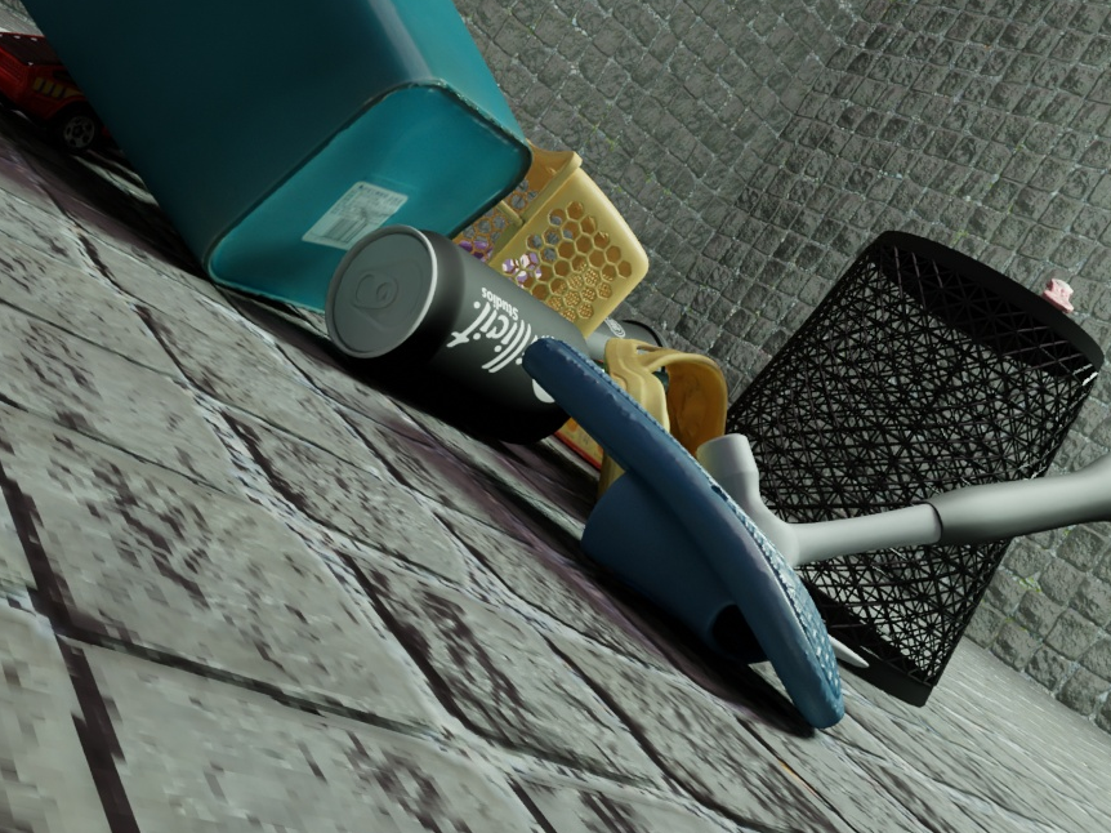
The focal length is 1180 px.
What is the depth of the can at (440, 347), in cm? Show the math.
Edge pixels: (328, 285), (570, 417)
True size ≈ 14.7 cm
Apparent size = √((570 − 328)² + (417 − 285)²) = 276 px
Depth = focal length × true size / apparent size = 1180 × 14.7 / 276 = 62.8 cm
